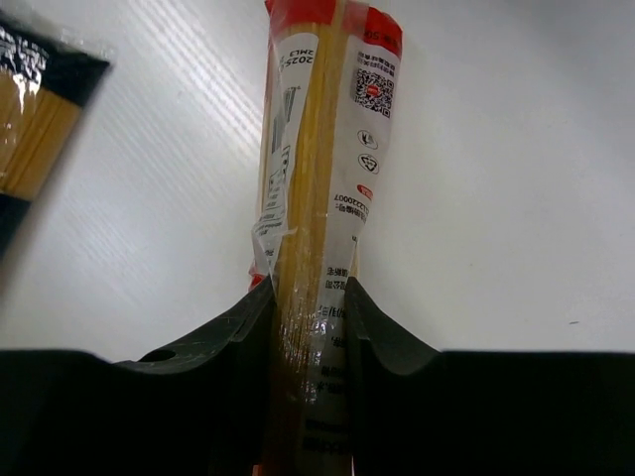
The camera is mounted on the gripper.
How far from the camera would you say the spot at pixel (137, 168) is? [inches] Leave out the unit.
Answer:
9.8
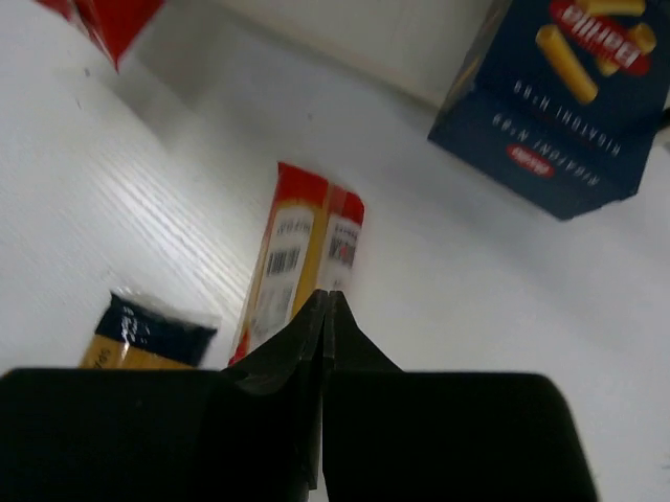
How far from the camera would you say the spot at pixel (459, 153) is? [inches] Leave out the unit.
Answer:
12.9
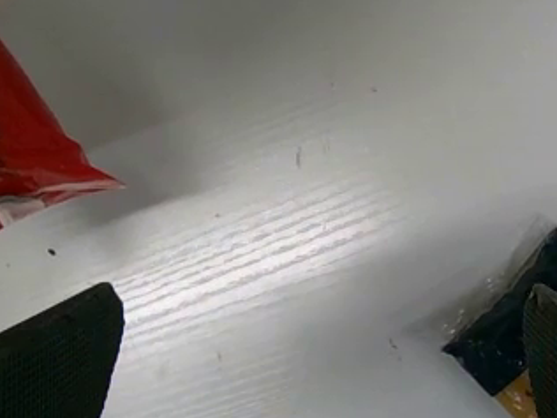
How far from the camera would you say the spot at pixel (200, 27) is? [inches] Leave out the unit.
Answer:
13.9
